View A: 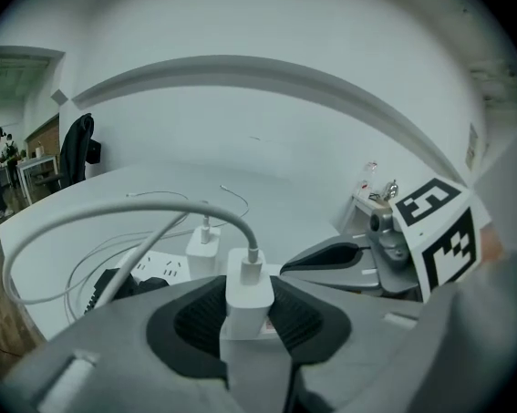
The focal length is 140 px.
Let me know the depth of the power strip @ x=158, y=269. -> 5.2 inches.
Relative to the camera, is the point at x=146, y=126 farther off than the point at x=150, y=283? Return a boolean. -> True
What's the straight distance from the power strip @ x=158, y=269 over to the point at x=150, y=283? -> Around 1.8 inches, point to point.
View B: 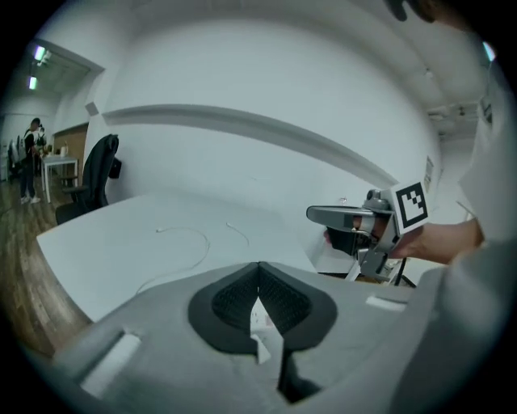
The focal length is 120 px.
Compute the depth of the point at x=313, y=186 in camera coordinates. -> Depth: 43.9 inches.
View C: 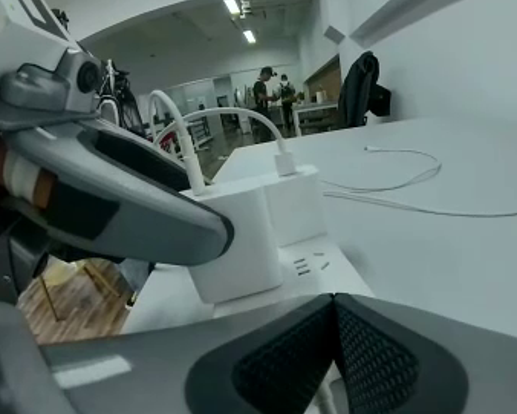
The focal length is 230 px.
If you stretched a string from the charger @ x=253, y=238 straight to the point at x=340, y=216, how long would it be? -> roughly 6.5 inches
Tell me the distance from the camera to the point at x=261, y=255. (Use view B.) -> The depth is 18.1 inches.
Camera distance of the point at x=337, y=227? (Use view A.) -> Depth: 46.2 inches.
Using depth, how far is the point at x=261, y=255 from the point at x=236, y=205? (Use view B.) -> It's about 23.4 inches.
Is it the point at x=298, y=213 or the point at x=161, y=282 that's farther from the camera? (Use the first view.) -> Looks like the point at x=298, y=213.
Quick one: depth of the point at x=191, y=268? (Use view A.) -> The camera is 4.5 inches from the point at x=191, y=268.
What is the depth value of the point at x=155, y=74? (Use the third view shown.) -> The point at x=155, y=74 sits about 204.4 inches away.
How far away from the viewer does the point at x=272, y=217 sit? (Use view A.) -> Somewhere near 15.4 inches.
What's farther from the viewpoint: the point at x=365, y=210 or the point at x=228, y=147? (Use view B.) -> The point at x=228, y=147, it's more distant.
